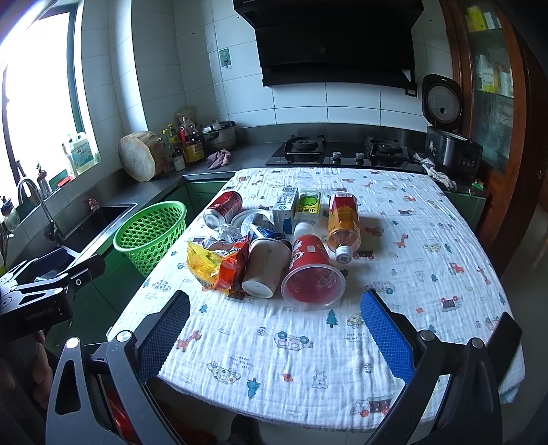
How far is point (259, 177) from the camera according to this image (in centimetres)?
76.9

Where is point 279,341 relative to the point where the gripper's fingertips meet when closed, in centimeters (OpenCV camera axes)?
(0.8, 11.9, 14.4)

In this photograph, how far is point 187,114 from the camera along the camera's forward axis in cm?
120.8

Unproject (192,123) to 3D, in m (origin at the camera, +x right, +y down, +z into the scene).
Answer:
(-0.467, -0.633, 1.041)

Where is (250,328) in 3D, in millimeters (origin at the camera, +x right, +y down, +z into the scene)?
(-34, 145, 296)

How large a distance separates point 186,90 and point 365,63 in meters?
1.202

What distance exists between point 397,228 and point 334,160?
558mm

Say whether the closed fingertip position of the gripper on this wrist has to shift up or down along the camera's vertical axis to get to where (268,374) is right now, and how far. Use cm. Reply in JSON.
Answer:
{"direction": "down", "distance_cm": 15.1}

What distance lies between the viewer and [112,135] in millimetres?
945

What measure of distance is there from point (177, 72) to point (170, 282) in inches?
58.04

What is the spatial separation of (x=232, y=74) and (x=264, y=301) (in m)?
1.363

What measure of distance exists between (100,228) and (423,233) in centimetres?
138.6

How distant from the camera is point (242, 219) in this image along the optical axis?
0.528 meters

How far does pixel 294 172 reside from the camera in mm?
769

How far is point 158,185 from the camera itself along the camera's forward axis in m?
0.941

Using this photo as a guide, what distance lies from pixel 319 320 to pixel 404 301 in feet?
0.487

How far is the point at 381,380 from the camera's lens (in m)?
0.197

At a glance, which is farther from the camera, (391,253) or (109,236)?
(109,236)

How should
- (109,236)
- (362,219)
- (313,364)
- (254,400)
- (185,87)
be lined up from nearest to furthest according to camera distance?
(254,400), (313,364), (362,219), (109,236), (185,87)

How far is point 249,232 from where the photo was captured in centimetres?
40.3

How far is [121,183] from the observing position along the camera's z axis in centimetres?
105.5

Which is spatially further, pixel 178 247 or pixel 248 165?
pixel 248 165

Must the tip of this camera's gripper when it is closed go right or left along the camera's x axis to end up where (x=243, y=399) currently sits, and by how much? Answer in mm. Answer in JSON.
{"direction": "left", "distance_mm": 39}

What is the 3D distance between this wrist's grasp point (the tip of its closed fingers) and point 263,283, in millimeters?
184

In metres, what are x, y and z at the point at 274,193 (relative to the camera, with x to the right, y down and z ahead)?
(0.003, -0.121, 0.642)

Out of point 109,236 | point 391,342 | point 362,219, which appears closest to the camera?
point 391,342

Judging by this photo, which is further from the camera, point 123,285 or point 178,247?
point 123,285
